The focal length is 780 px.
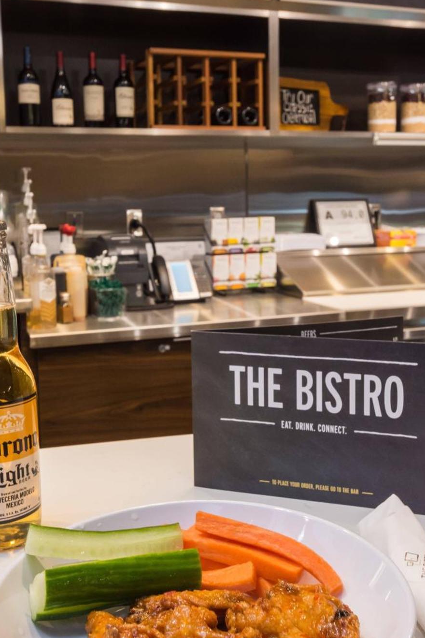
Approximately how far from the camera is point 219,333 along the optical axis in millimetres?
1111

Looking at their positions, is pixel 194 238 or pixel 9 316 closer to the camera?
pixel 9 316

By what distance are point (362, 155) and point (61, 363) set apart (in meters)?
2.01

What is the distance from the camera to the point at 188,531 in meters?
0.86

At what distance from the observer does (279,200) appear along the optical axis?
3768mm

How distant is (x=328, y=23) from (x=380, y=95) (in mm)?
402

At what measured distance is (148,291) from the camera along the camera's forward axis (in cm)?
311

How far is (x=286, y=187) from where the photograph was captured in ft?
12.4

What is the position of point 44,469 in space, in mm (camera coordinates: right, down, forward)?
(-268, 240, 1239)

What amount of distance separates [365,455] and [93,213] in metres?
2.60

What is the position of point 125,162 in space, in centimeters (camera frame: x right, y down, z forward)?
(-38, -69, 349)

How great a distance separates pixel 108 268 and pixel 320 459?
1991mm

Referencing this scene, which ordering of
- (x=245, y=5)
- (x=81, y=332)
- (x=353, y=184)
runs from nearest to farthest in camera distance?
1. (x=81, y=332)
2. (x=245, y=5)
3. (x=353, y=184)

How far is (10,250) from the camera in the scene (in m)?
2.93

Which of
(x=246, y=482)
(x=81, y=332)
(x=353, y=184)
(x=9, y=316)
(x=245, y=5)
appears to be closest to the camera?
(x=9, y=316)

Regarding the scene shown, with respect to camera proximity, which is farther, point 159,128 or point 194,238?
point 194,238

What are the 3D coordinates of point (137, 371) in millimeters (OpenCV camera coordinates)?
(-260, 182, 2712)

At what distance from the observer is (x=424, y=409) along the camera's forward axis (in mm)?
1006

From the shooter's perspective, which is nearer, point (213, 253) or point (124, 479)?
point (124, 479)

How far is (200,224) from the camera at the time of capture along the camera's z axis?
3.66m

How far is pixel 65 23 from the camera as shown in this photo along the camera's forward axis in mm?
3245

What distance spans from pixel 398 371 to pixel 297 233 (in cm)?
279

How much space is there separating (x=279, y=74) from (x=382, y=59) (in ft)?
2.08
